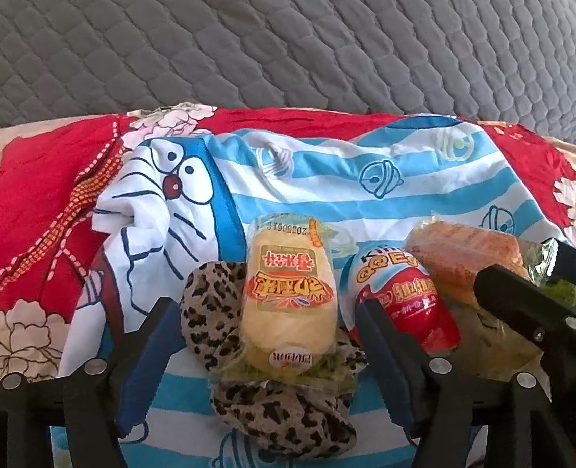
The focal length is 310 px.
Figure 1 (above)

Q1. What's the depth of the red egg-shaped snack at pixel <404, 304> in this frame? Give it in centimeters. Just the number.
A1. 13.3

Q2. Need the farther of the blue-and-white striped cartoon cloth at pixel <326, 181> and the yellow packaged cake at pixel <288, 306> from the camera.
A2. blue-and-white striped cartoon cloth

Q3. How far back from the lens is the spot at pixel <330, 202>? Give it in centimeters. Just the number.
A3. 23.9

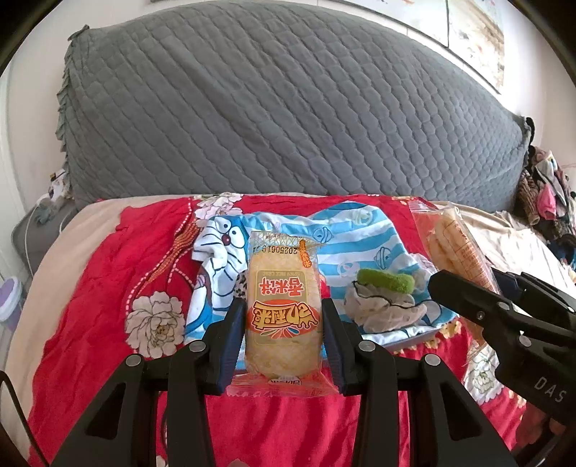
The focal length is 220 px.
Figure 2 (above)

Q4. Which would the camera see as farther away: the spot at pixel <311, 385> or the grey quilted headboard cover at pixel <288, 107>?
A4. grey quilted headboard cover at pixel <288, 107>

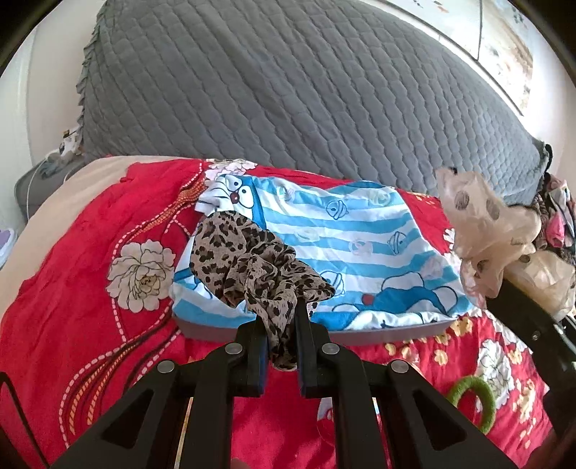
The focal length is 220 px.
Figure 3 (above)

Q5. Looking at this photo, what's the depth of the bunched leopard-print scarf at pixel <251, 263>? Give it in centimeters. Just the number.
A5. 12.3

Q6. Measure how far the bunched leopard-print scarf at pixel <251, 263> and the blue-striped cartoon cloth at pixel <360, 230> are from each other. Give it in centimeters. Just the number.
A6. 25.3

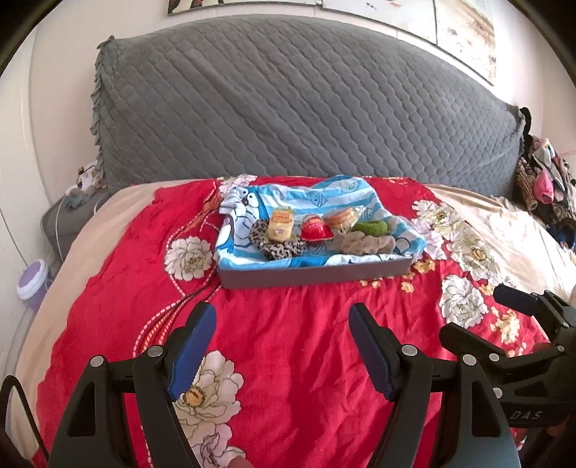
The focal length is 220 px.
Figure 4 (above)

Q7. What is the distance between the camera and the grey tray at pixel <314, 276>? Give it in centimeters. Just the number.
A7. 31.1

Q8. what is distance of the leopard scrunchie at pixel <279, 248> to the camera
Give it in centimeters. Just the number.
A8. 32.9

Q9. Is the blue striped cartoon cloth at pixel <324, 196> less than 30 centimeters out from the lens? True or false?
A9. False

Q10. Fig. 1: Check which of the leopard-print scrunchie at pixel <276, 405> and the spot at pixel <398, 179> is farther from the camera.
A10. spot at pixel <398, 179>

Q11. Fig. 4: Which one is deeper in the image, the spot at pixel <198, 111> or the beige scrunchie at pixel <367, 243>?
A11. spot at pixel <198, 111>

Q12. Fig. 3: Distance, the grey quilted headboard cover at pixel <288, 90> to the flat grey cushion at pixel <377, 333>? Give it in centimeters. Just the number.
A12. 51.8

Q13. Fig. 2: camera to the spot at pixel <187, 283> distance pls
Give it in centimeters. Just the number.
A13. 28.3

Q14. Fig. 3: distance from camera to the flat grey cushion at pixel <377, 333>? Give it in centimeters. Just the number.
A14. 18.3

